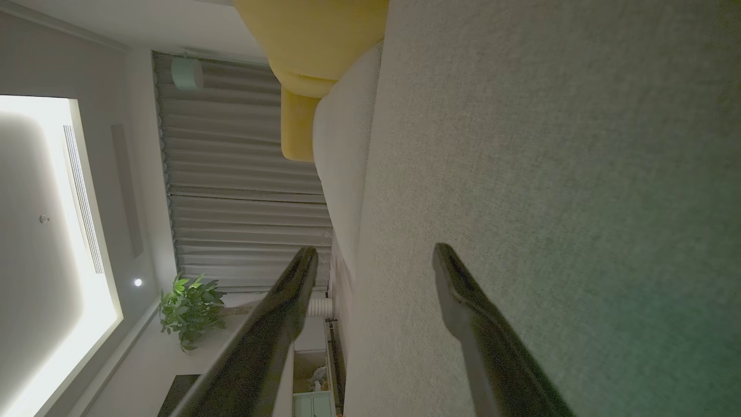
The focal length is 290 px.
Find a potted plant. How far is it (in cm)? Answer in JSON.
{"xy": [194, 310], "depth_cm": 309.3}
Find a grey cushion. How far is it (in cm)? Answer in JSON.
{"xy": [343, 167], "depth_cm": 72.7}
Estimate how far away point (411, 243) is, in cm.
22.1
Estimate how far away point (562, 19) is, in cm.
10.4
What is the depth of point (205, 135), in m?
3.356
